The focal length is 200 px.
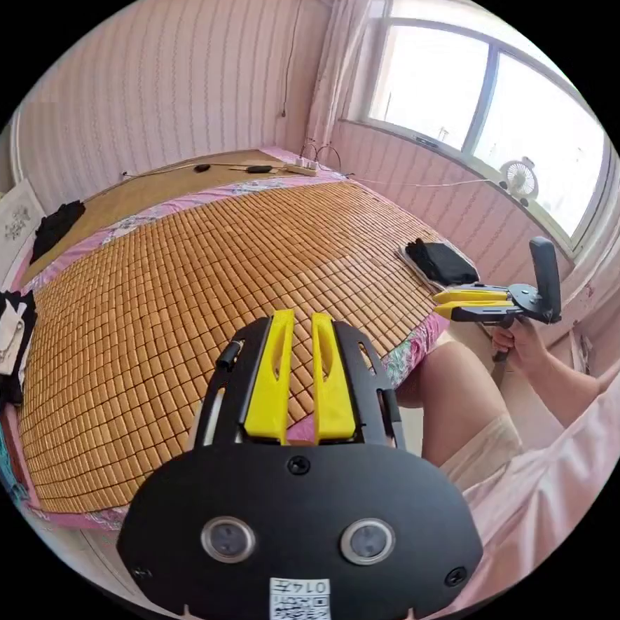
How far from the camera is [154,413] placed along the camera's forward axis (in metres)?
0.286

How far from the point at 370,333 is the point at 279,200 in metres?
0.743

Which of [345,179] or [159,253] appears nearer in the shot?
[159,253]

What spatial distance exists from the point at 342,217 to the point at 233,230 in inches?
18.70

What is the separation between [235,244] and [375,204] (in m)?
0.828

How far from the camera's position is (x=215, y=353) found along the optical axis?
38.9 cm

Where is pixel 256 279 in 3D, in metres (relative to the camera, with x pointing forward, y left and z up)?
(0.533, 0.147, 0.083)

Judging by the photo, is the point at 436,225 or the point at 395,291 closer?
the point at 395,291

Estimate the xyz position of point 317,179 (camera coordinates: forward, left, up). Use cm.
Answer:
(111.3, -4.8, 83.6)

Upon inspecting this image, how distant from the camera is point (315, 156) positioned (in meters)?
1.751

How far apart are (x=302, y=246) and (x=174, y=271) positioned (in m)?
0.423

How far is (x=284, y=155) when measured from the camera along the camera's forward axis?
4.729ft

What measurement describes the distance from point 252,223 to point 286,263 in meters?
0.271

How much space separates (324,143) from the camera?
1592 millimetres

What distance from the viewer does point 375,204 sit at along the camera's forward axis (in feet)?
3.276

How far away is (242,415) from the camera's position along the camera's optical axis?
0.063m

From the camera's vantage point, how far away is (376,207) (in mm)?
982

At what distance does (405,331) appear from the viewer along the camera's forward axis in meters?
0.500

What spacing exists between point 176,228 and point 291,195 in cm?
56.7

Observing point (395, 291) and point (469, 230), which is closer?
point (395, 291)

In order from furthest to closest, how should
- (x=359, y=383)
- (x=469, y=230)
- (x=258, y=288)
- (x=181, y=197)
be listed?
1. (x=469, y=230)
2. (x=181, y=197)
3. (x=258, y=288)
4. (x=359, y=383)

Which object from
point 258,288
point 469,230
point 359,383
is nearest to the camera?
point 359,383

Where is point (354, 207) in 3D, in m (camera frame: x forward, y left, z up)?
(0.924, -0.228, 0.527)
